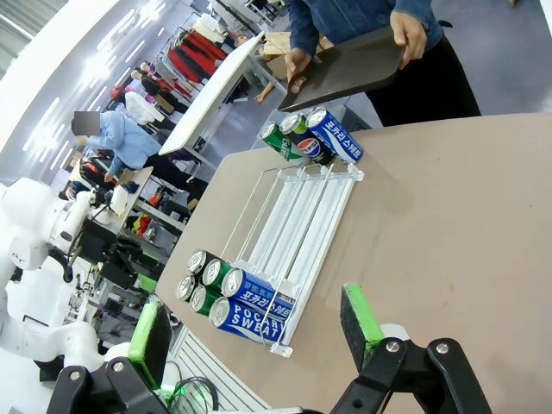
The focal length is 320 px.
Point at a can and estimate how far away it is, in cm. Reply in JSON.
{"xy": [323, 122], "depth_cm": 57.9}
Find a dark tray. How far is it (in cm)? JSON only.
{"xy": [360, 65], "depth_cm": 70.8}
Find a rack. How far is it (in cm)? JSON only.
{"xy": [288, 241], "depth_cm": 66.0}
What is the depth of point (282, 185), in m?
0.799
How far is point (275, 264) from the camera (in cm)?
65.1
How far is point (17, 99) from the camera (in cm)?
289.5
